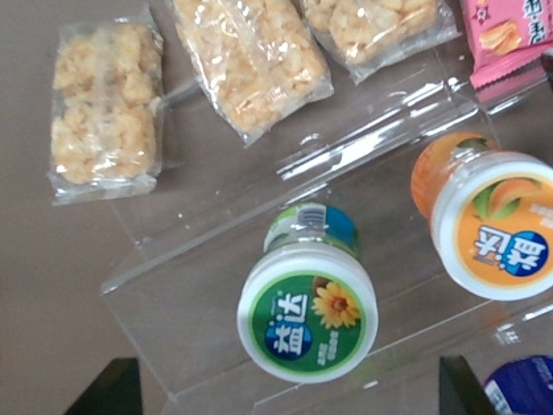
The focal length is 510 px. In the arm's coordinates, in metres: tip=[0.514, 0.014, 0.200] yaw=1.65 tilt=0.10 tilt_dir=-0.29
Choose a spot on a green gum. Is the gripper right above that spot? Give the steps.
Green gum: at (308, 312)
Spot straight below the gripper: (304, 304)
Gap right in the picture ≈ 0.002 m
Gap up in the picture ≈ -0.003 m
Picture right, in the arm's axes = (cos(yaw), sin(yaw)) = (cos(1.65), sin(1.65)) = (-0.079, 0.997)
Picture up, in the arm's axes = (-sin(yaw), cos(yaw)) = (-0.997, -0.079)
Move = gap right × picture right + gap up × picture up = 0.002 × (-0.079, 0.997) + (-0.003) × (-0.997, -0.079) = (0.003, 0.002) m
Goal = tip + move = (0.514, 0.014) + (0.003, 0.002) = (0.517, 0.016) m
Distance to move = √(0.003² + 0.002²) = 0.004 m
Lined up (within 0.02 m)? 0.004 < 0.02, so yes
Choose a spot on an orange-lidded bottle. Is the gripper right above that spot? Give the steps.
Orange-lidded bottle: at (508, 230)
Spot straight below the gripper: (304, 304)
Gap right in the picture ≈ 0.075 m
Gap up in the picture ≈ 0.028 m
Picture right, in the arm's axes = (cos(yaw), sin(yaw)) = (cos(1.65), sin(1.65)) = (-0.079, 0.997)
Picture up, in the arm's axes = (-sin(yaw), cos(yaw)) = (-0.997, -0.079)
Move = gap right × picture right + gap up × picture up = 0.075 × (-0.079, 0.997) + 0.028 × (-0.997, -0.079) = (-0.034, 0.073) m
Goal = tip + move = (0.514, 0.014) + (-0.034, 0.073) = (0.480, 0.087) m
Distance to move = √((-0.034)² + 0.073²) = 0.081 m
Lined up (within 0.02 m)? 0.081 ≥ 0.02, so no
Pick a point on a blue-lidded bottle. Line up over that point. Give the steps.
Blue-lidded bottle: at (552, 397)
Spot straight below the gripper: (304, 304)
Gap right in the picture ≈ 0.094 m
Gap up in the picture ≈ -0.037 m
Picture right, in the arm's axes = (cos(yaw), sin(yaw)) = (cos(1.65), sin(1.65)) = (-0.079, 0.997)
Picture up, in the arm's axes = (-sin(yaw), cos(yaw)) = (-0.997, -0.079)
Move = gap right × picture right + gap up × picture up = 0.094 × (-0.079, 0.997) + (-0.037) × (-0.997, -0.079) = (0.029, 0.097) m
Goal = tip + move = (0.514, 0.014) + (0.029, 0.097) = (0.543, 0.111) m
Distance to move = √(0.029² + 0.097²) = 0.101 m
Lined up before moving (within 0.02 m)? 0.101 ≥ 0.02, so no
